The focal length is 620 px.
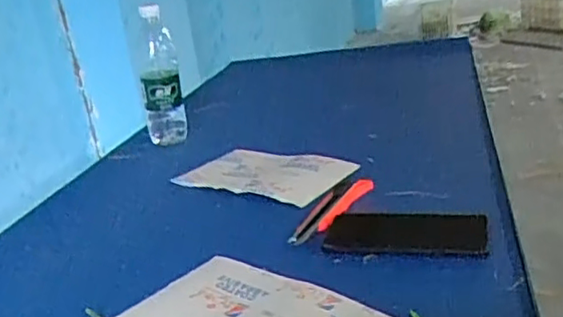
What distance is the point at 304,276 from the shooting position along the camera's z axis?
0.603m

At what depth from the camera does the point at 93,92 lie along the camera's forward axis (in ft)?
7.690

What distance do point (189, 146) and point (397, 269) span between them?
643mm

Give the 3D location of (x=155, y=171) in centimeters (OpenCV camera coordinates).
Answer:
(-22.1, 2.3, 110.2)

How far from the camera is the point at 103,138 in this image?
8.047ft

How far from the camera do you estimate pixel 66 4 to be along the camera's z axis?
218.8cm

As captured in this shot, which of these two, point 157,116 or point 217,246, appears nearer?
point 217,246

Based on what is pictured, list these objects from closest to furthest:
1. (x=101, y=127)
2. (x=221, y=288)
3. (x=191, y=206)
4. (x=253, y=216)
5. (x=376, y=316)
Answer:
1. (x=376, y=316)
2. (x=221, y=288)
3. (x=253, y=216)
4. (x=191, y=206)
5. (x=101, y=127)

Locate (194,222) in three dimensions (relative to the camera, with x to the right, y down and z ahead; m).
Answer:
(-0.116, 0.087, 0.839)

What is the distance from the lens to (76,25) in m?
2.226

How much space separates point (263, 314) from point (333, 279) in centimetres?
7.9

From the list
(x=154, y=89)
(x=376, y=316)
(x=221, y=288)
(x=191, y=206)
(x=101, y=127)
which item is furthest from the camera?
(x=101, y=127)

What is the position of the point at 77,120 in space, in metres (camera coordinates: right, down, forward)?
(-0.745, -0.139, 2.304)

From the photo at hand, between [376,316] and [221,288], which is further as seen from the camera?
[221,288]

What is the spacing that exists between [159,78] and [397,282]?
634 mm

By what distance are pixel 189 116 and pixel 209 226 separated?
34.9 cm

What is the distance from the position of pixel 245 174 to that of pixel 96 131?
1.655m

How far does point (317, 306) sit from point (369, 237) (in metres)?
0.162

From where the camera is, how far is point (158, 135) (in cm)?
110.1

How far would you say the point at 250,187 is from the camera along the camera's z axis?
0.830 meters

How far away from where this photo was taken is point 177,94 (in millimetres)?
1043

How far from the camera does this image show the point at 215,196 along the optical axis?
0.848m
